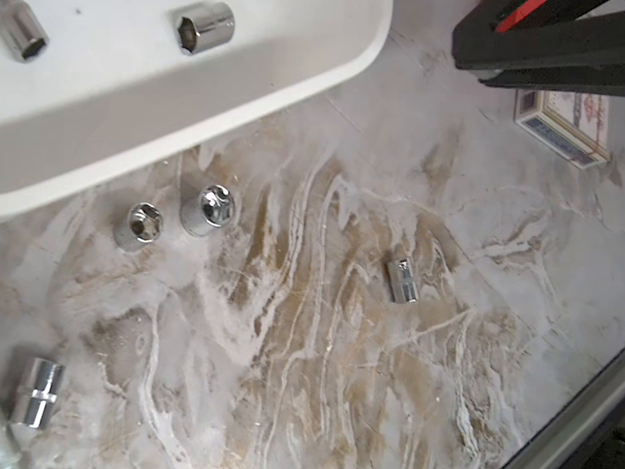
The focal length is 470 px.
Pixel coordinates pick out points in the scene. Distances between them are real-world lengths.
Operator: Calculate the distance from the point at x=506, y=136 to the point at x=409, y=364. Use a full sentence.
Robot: The real-world distance between the point at x=506, y=136 and the point at x=409, y=364 is approximately 19.0 centimetres.
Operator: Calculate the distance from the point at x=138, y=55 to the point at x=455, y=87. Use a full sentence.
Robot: The real-world distance between the point at x=138, y=55 and the point at x=455, y=87 is approximately 23.8 centimetres.
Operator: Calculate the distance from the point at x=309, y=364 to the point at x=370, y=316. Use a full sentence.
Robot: The real-world distance between the point at x=309, y=364 and the point at x=370, y=316 is approximately 5.3 centimetres.
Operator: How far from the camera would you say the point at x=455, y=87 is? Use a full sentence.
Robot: The point at x=455, y=87 has a depth from the camera of 39.2 centimetres.
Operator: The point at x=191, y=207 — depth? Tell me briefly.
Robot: The camera depth at the point at x=191, y=207 is 22.5 centimetres.
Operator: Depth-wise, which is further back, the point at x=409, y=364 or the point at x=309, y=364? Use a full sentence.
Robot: Comparing the point at x=309, y=364 and the point at x=409, y=364, the more distant object is the point at x=409, y=364.
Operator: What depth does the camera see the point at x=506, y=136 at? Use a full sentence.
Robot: From where the picture was taken, the point at x=506, y=136 is about 42.2 centimetres away.
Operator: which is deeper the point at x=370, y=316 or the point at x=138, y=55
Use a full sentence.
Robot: Ranking the point at x=370, y=316 and the point at x=138, y=55 by depth, the farther comes out as the point at x=370, y=316.
